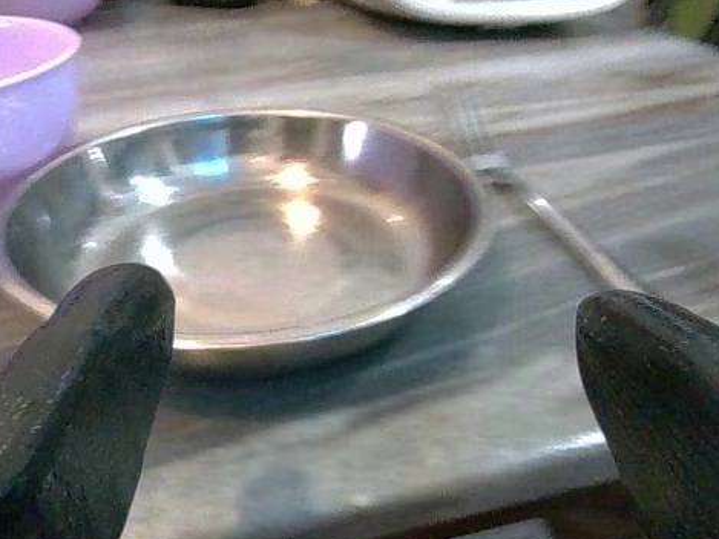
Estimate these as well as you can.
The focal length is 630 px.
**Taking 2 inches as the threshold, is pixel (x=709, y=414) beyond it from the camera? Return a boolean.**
true

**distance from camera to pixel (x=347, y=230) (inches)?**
9.5 inches

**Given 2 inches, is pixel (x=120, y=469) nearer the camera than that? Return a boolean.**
false

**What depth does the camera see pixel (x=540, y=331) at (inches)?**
8.0 inches

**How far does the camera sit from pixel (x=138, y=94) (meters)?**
0.389 meters

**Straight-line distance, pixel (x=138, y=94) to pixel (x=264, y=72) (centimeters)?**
8.9 centimeters

